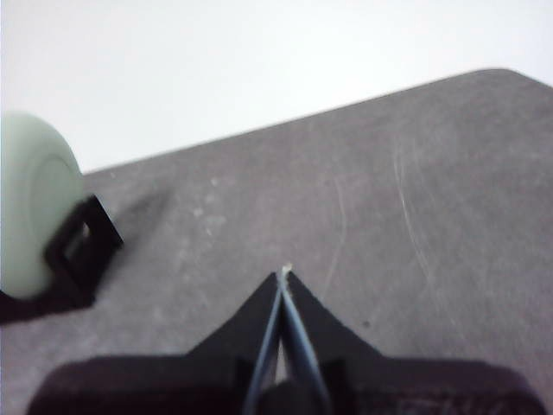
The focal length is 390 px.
Measure the straight-line distance from the pale green plate seen at (31,212) to the surface at (413,214).
=> 39.1cm
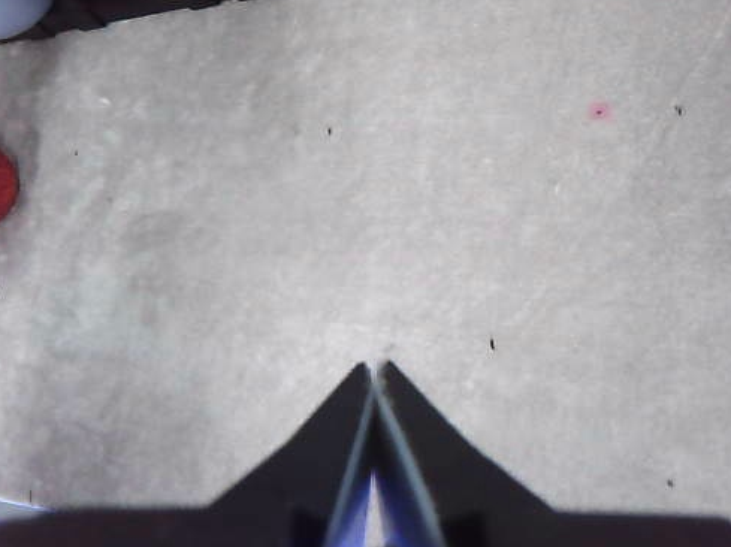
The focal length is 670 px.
Measure the straight-line distance from the surface at (399,241) to the surface at (244,260).
=> 10.7cm
